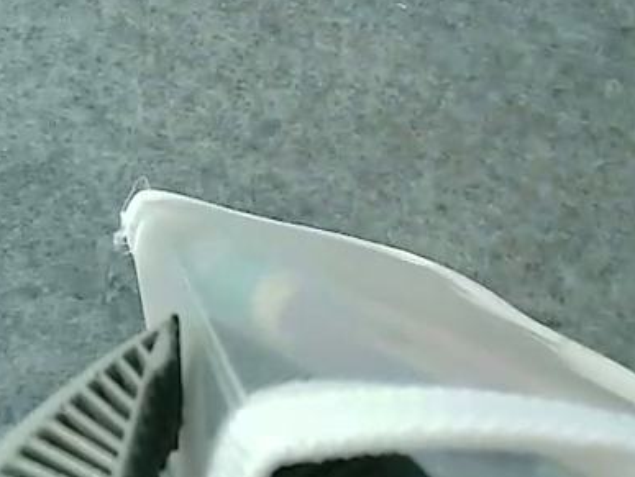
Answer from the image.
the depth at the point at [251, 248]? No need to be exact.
That's 27 centimetres.

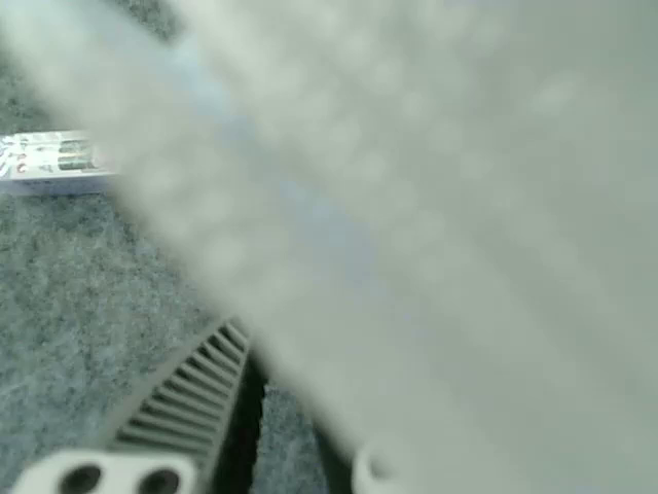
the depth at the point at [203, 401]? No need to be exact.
That's 10 centimetres.

